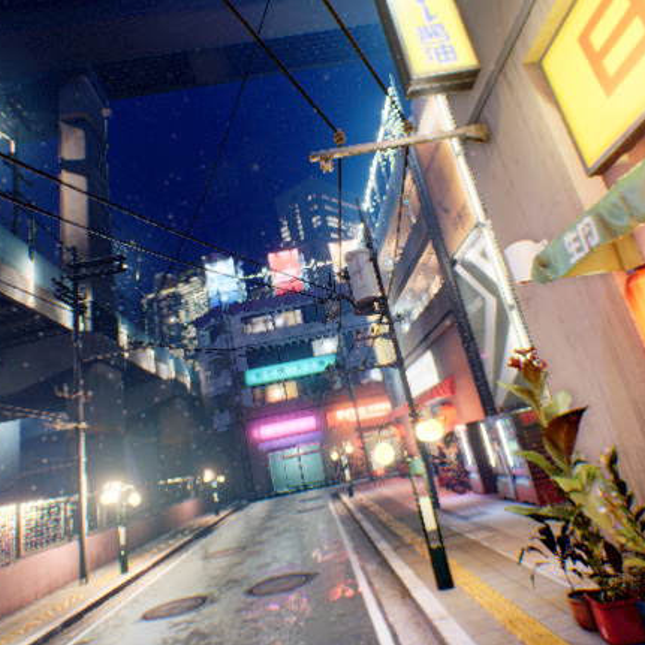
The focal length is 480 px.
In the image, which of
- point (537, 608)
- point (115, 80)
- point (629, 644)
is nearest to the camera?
point (629, 644)

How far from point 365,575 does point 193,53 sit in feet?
94.3

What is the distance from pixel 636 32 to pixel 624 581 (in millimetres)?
4895

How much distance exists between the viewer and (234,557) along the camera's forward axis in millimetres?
13879

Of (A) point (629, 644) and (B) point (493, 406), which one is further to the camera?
(B) point (493, 406)

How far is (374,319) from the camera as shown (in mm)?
28445

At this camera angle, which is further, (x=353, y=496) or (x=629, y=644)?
(x=353, y=496)

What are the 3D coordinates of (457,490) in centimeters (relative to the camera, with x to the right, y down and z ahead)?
(427, 525, 1579)

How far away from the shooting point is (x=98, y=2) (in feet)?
75.8

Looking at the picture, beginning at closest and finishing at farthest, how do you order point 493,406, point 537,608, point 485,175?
1. point 537,608
2. point 485,175
3. point 493,406

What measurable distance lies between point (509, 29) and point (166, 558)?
1693cm

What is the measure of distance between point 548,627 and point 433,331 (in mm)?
14527

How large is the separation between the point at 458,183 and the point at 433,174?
78.1 inches

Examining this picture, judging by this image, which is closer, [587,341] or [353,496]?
[587,341]

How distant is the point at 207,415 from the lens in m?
41.7

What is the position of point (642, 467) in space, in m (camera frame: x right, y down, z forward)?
(2.88, 1.28, 4.49)

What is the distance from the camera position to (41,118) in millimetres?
26708

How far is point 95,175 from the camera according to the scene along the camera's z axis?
25183mm

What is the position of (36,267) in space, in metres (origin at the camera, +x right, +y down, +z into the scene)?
(-11.48, -2.29, 18.86)

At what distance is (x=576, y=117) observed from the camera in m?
4.44

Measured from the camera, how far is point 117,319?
25.1 metres

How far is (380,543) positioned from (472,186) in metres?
9.18

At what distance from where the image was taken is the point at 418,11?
5.97 m
